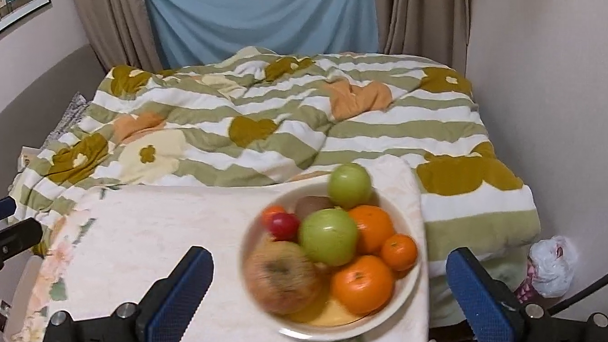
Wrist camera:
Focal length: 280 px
Suppose a toy car drives from the small mandarin at x=398, y=251 straight to the photo's left side. Does it have to cross the middle of the photo?
=> yes
In image pixel coordinates, with x growing rightward, does the small mandarin at x=398, y=251 have a larger x value than the brownish apple?
=> yes
From the camera's own point of view, is the white plastic bag at x=549, y=266 toward its left or right?
=> right
A tally swapped the sizes of the two items. Which item, the small mandarin at x=398, y=251 or the brownish apple, did it record as the large one?
=> the small mandarin
